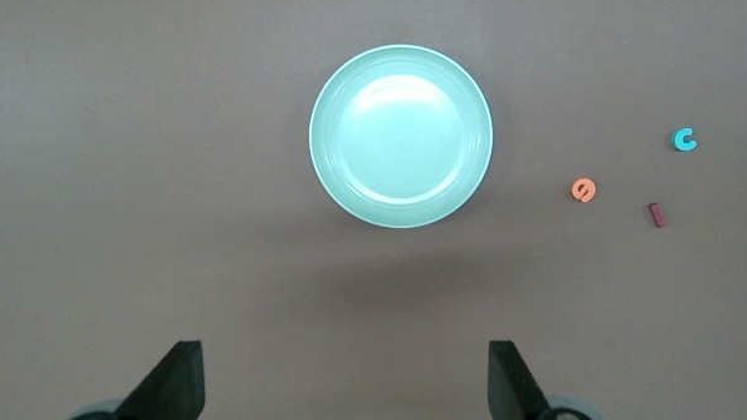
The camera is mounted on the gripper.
Prompt: From this vantage point, how far off is the plate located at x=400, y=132? I need it in centimeters. Round it. Reply in plain English.
Response: The z-distance from the camera to the plate is 54 cm.

Prompt: sideways move needed to align with the plate? I need it in centimeters. Round it. Reply in plain English.
Response: Taken left-right from the claw, the plate is located 4 cm right.

